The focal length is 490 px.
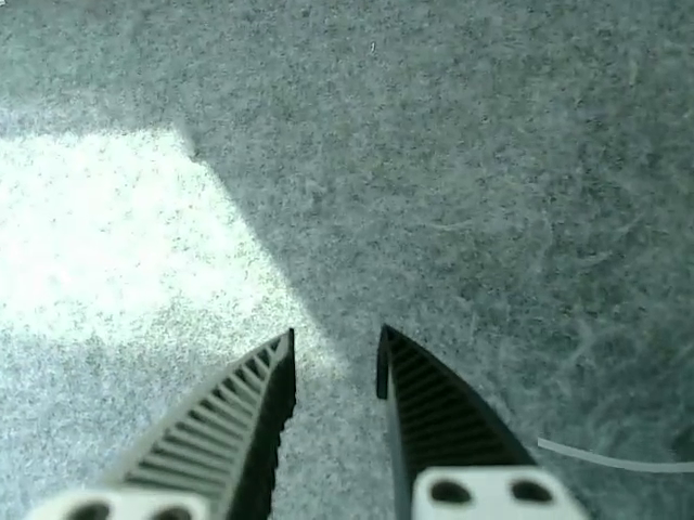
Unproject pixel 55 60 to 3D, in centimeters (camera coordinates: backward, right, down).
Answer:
(-30.7, -18.2, -12.7)

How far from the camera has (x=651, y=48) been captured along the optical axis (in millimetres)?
219

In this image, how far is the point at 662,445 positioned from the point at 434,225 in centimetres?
12.1

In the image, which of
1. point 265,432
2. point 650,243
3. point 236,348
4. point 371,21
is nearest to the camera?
point 265,432

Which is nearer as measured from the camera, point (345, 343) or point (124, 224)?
point (345, 343)

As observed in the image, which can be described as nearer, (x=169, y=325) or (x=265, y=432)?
(x=265, y=432)

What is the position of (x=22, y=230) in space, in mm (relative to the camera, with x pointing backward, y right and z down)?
(-279, -184, -18)

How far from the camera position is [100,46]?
0.986ft

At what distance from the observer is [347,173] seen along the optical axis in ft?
0.782

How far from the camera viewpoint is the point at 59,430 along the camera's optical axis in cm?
24.2

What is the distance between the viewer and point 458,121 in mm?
232

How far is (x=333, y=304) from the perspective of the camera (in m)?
0.222

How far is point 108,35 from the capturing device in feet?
0.988

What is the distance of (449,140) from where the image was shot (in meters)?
0.230

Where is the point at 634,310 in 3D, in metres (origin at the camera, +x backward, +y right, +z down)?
(-0.193, 0.113, 0.019)

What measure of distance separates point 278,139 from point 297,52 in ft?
0.169

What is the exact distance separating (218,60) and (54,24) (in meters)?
0.130

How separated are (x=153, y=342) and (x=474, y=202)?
16.7 cm

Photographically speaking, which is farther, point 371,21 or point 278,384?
point 371,21

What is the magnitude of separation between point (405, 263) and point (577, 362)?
0.261 ft

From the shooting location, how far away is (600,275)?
19.9 cm

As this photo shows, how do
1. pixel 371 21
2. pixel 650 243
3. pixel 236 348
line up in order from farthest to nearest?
pixel 371 21, pixel 236 348, pixel 650 243
